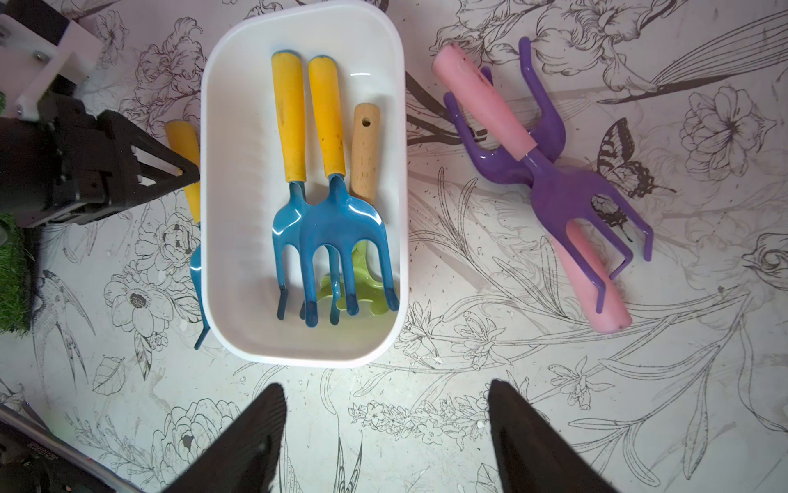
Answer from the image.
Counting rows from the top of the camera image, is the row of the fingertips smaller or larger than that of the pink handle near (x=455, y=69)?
Larger.
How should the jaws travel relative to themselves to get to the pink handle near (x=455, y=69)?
Right: 50 millimeters, up: 103 millimeters, forward: 180 millimeters.
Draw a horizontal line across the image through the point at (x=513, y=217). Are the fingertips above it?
No.
